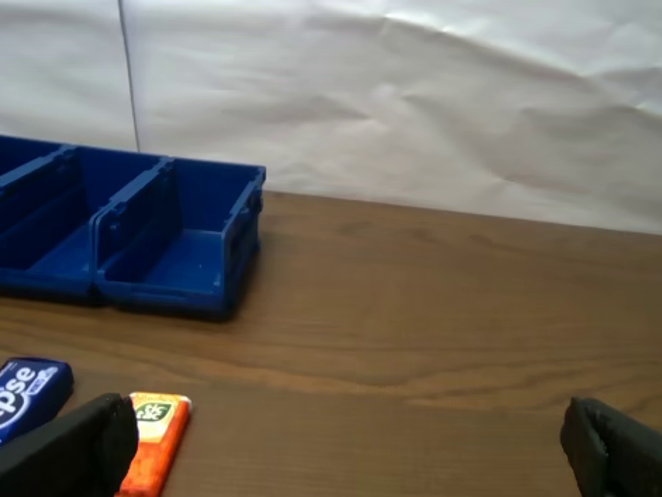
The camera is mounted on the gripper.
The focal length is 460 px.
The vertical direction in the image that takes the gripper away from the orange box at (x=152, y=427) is up.
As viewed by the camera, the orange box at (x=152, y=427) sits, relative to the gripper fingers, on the left.
